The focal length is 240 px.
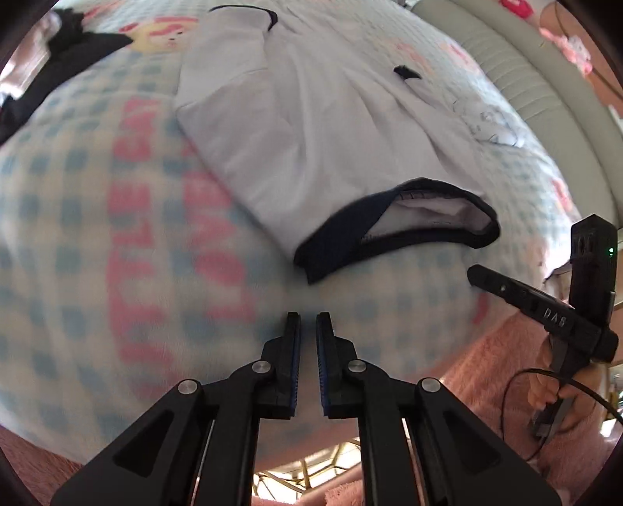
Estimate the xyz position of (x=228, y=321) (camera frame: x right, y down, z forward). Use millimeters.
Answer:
(-39, 32, 114)

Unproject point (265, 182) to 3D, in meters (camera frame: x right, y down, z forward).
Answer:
(-0.025, -0.046, 0.138)

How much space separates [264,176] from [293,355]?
0.10 meters

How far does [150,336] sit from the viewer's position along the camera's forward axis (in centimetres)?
9.5

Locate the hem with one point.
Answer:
[393, 225]

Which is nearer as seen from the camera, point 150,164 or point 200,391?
point 200,391

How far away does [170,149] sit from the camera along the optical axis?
12.6cm

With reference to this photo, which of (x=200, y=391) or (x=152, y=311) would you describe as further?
(x=152, y=311)

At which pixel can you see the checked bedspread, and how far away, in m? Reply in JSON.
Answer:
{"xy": [117, 242], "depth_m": 0.097}

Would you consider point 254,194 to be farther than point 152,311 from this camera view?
Yes

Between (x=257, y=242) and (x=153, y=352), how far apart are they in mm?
82

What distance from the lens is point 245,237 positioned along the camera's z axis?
12.8cm

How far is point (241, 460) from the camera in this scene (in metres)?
0.04

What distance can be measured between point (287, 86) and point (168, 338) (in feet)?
0.69

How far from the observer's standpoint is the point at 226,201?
13.3cm

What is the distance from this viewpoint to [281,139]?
0.490ft

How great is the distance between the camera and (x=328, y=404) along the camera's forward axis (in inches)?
2.70

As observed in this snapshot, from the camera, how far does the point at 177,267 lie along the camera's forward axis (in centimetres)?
11.0

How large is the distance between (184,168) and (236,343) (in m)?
0.11

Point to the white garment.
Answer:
[311, 128]
